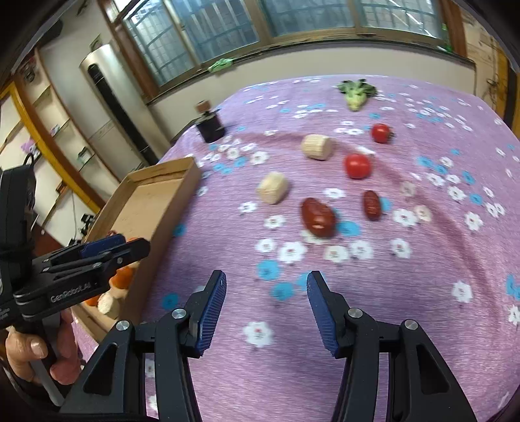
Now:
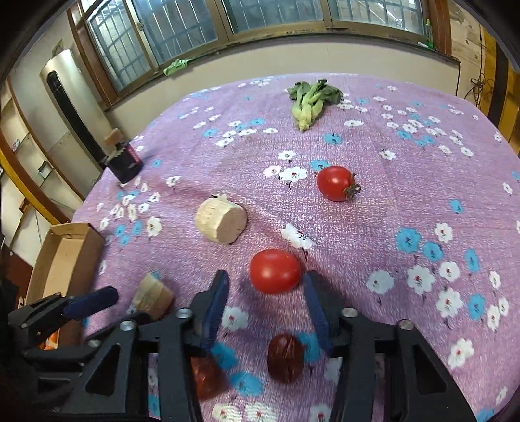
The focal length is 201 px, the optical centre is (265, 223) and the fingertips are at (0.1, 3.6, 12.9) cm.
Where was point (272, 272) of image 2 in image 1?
[357, 162]
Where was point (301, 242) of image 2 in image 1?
[369, 151]
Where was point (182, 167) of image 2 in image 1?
[270, 128]
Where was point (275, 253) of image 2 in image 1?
[356, 154]
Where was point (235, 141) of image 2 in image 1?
[308, 115]
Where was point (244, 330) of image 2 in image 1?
[345, 197]
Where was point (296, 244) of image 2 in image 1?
[366, 152]
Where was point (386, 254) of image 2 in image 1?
[413, 166]
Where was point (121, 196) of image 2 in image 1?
[215, 146]
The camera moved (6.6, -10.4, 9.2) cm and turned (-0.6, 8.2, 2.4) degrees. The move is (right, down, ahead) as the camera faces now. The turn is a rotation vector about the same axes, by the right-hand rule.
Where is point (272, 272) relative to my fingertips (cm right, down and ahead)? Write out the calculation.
In image 1: (357, 162)
Lens distortion: too large to triangulate
Depth ≈ 11.8 cm
Right of the camera = (x - centre x) · depth / focal length = (272 - 265) · 11.8 / 201 = 0.4 cm
Down from the camera = (y - centre y) · depth / focal length = (272 - 223) · 11.8 / 201 = 2.9 cm
From the fingertips = (right, down, depth) - fingertips = (0.4, 2.9, 11.8) - (0.1, 3.6, 12.9) = (0.3, -0.7, -1.1) cm
If I closed now, would that point be between the fingertips? yes
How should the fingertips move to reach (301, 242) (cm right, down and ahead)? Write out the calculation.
In image 1: (369, 151)
Lens distortion: too large to triangulate
Depth ≈ 12.5 cm
Right of the camera = (x - centre x) · depth / focal length = (301 - 265) · 12.5 / 201 = 2.2 cm
Down from the camera = (y - centre y) · depth / focal length = (242 - 223) · 12.5 / 201 = 1.2 cm
From the fingertips = (right, down, depth) - fingertips = (2.2, 1.2, 12.5) - (0.1, 3.6, 12.9) = (2.1, -2.4, -0.4) cm
If I closed now, would that point be between the fingertips? no
